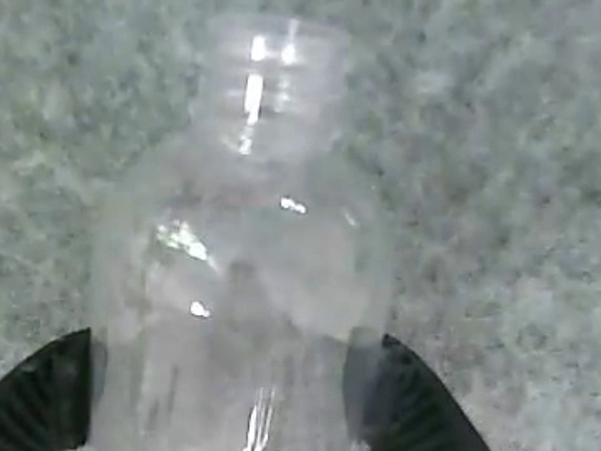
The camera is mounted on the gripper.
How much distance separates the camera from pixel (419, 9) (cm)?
11.0 cm
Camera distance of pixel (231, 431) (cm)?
12.5 cm
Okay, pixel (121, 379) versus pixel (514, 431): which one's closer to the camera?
pixel (121, 379)
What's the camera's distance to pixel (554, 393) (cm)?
14.0 cm
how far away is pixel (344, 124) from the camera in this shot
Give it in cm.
11.3 cm
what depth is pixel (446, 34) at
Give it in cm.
11.2 cm
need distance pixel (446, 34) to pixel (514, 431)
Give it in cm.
7.5 cm
